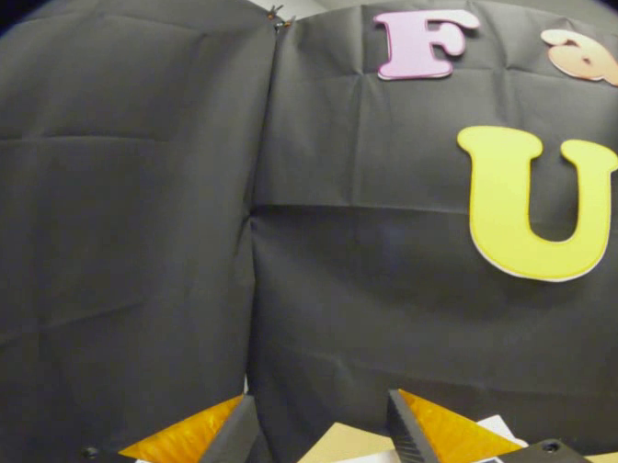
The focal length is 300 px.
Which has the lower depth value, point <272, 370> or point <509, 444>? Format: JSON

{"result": "point <509, 444>"}

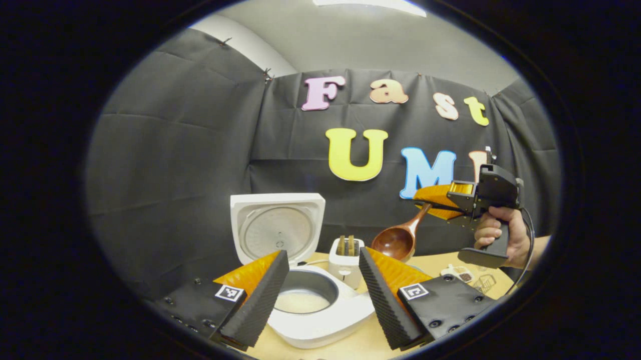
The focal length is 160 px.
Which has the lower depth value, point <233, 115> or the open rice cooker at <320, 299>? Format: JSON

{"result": "open rice cooker at <320, 299>"}

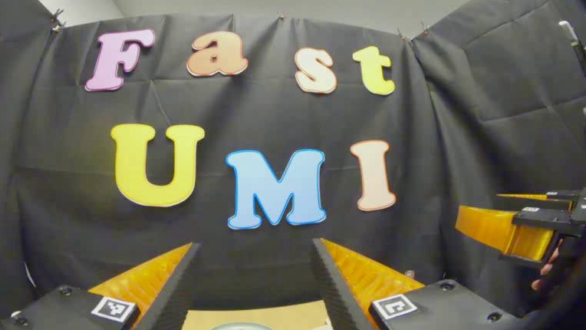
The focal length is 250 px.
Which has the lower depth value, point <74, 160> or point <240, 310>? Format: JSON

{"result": "point <74, 160>"}

